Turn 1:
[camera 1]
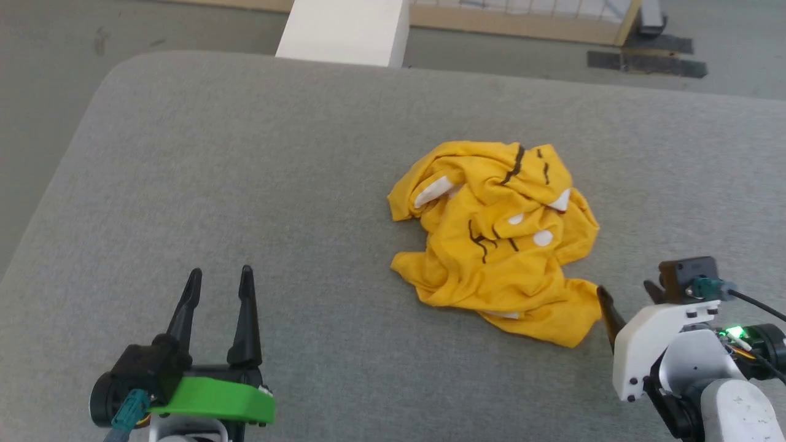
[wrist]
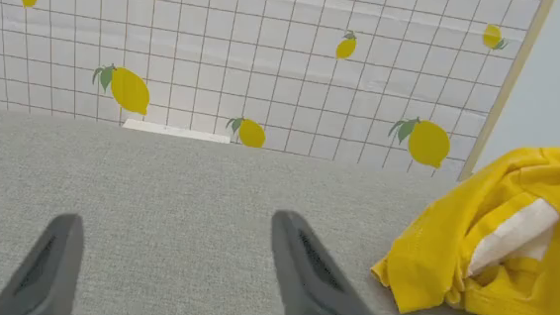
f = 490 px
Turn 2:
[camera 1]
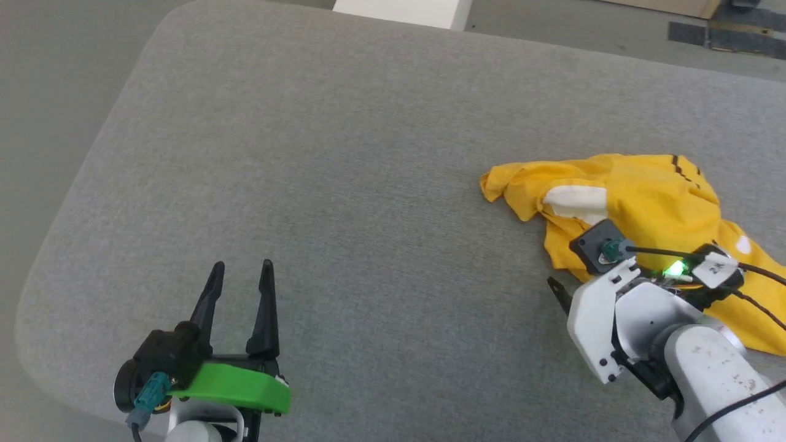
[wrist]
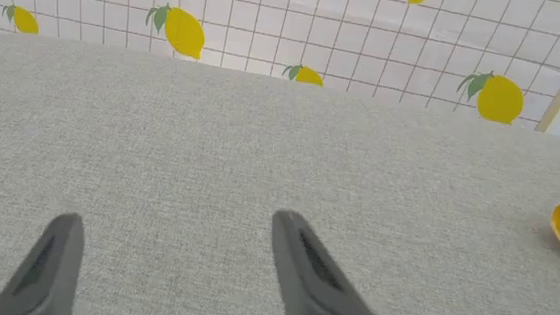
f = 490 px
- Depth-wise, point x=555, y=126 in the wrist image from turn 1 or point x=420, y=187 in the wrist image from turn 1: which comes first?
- The nearer one is point x=420, y=187 in the wrist image from turn 1.
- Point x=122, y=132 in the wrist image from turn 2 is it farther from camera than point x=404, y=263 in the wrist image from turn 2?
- Yes.
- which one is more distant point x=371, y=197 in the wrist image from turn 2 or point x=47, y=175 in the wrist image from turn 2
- Point x=371, y=197 in the wrist image from turn 2.
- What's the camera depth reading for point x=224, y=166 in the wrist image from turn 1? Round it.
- About 40cm from the camera.
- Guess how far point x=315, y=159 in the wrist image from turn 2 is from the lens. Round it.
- I'd say 32cm.
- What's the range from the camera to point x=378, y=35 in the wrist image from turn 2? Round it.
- It's roughly 92cm from the lens.
